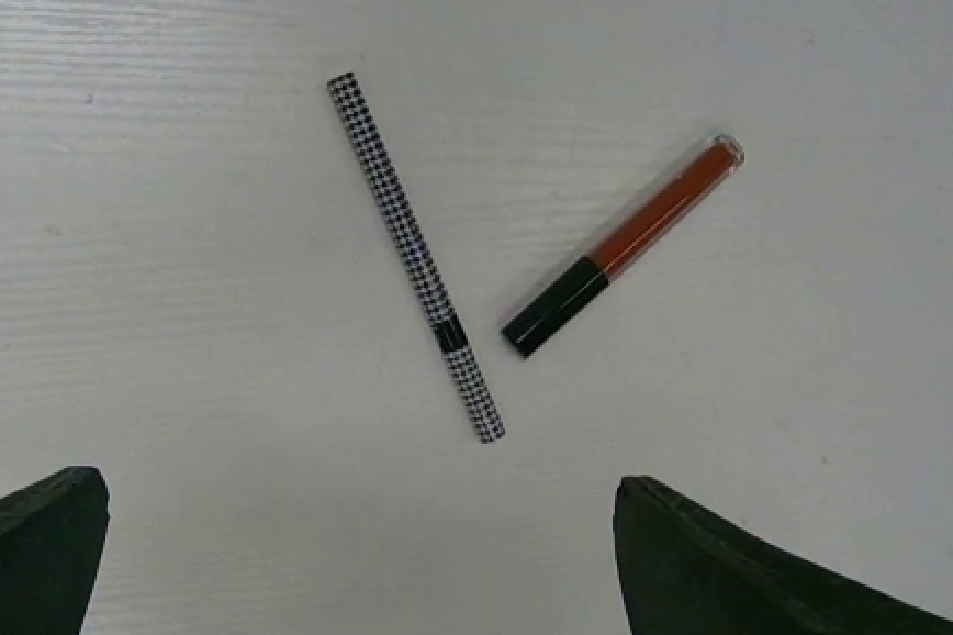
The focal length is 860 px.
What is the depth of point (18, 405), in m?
0.27
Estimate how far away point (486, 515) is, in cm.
30.3
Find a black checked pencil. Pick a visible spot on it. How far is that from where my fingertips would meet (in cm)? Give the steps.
Where the fingertips would meet: pixel (354, 489), depth ≈ 14.9 cm
Black checked pencil: pixel (383, 181), depth ≈ 27.4 cm
Ahead = object depth - fingertip depth = 27.4 - 14.9 = 12.5 cm
Right of the fingertips ≈ 0.4 cm
Down from the fingertips ≈ -8.4 cm
Total distance = √(ahead² + right² + down²) = √(12.5² + 0.4² + (-8.4)²) = 15.1 cm
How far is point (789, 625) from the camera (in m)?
0.08
